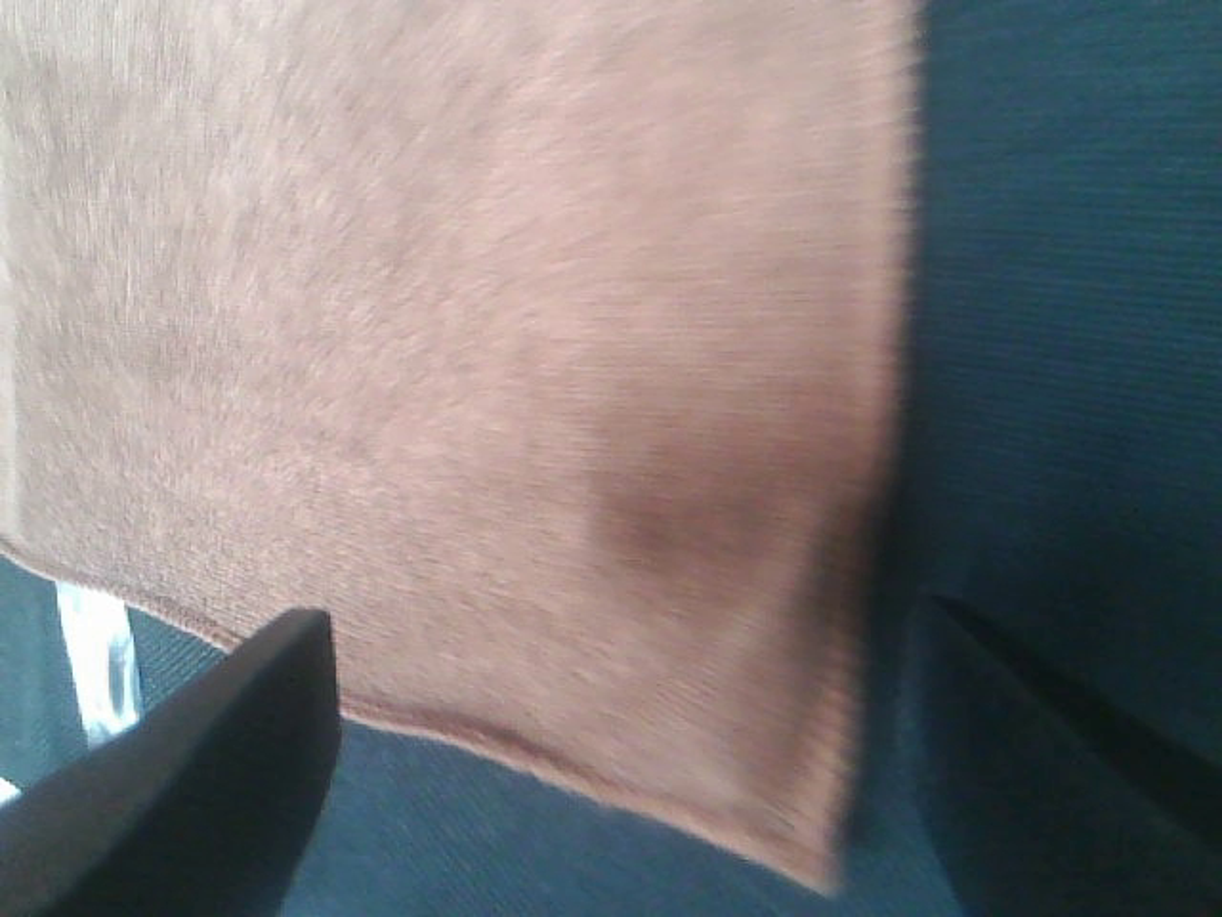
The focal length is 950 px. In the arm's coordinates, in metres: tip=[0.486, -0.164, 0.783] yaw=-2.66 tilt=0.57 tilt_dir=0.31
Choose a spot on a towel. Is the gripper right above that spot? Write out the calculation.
Towel: pixel (476, 323)
Where the gripper would land: (723, 579)
Offset right in the image ≈ -0.049 m
Offset up in the image ≈ 0.035 m
Image right, in the arm's axes = (cos(yaw), sin(yaw)) = (cos(-2.66), sin(-2.66)) = (-0.886, -0.463)
Image up, in the arm's axes = (-sin(yaw), cos(yaw)) = (0.463, -0.886)
Move = offset right * image right + offset up * image up = -0.049 * (-0.886, -0.463) + 0.035 * (0.463, -0.886) = (0.060, -0.008) m
Goal = tip + move = (0.486, -0.164) + (0.060, -0.008) = (0.546, -0.172) m
Length of the move = sqrt(0.060^2 + (-0.008)^2) = 0.061 m
Lined up (within 0.02 m)? 0.061 >= 0.02, so no
